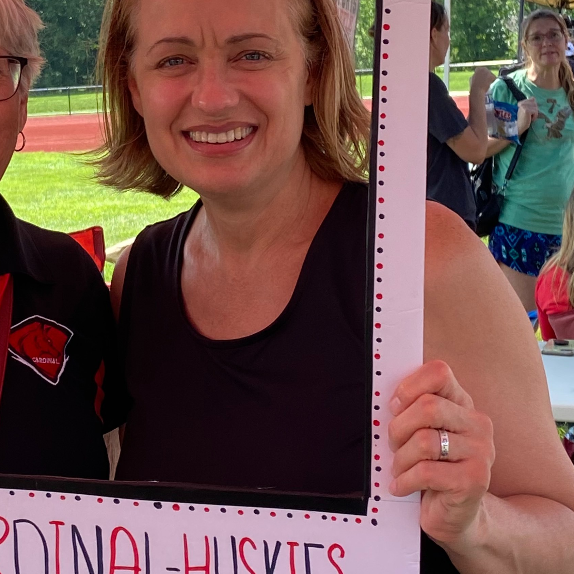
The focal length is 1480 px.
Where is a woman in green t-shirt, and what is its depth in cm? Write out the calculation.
Location: (541, 152)
Opposite edges: (525, 306), (557, 14)
Apparent size = √((557 − 525)² + (306 − 14)²) = 294 px
Real size ≈ 93.1 cm
Distance from the camera = focal length × real size ÷ apparent size = 1480 × 93.1 ÷ 294 = 468.7 cm
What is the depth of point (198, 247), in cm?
200.9
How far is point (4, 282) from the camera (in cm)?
197.1
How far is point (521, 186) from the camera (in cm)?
466.2
